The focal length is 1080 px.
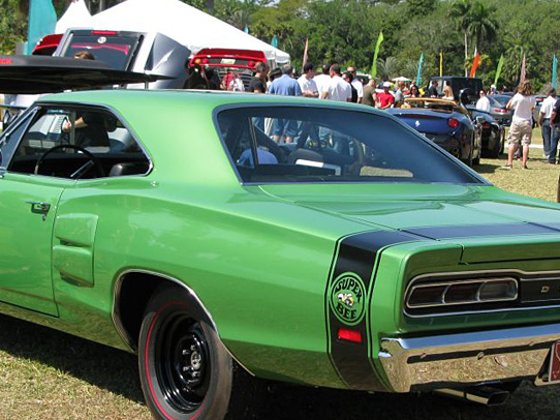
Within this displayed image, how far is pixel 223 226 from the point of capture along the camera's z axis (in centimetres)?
416

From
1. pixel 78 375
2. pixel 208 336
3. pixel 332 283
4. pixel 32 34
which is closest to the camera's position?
pixel 332 283

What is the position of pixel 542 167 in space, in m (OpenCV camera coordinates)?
(5.40, -0.88, 22.10)

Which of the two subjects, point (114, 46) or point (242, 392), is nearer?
point (242, 392)

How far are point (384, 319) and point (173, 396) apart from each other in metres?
1.48

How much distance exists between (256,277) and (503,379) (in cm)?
96

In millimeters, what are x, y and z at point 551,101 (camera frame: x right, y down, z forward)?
(5850, -2326, 23272)

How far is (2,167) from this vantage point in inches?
228

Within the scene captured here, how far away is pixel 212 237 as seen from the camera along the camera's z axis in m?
4.19

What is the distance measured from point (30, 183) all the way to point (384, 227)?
2212 mm

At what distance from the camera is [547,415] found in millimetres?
5265

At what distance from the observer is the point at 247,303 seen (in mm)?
4008

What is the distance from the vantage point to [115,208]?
4705 mm

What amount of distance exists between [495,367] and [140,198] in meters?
1.71

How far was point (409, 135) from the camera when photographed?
5429 mm

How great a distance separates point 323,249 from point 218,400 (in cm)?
95

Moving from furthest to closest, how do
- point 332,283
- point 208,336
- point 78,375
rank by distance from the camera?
point 78,375 → point 208,336 → point 332,283

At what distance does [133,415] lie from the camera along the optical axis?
4.97 meters

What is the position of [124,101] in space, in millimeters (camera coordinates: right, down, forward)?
(-754, -523, 5295)

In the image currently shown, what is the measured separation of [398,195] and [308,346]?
119 cm

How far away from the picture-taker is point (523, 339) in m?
3.74

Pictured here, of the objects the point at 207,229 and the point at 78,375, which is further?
the point at 78,375

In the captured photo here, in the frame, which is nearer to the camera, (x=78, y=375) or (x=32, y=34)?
(x=78, y=375)
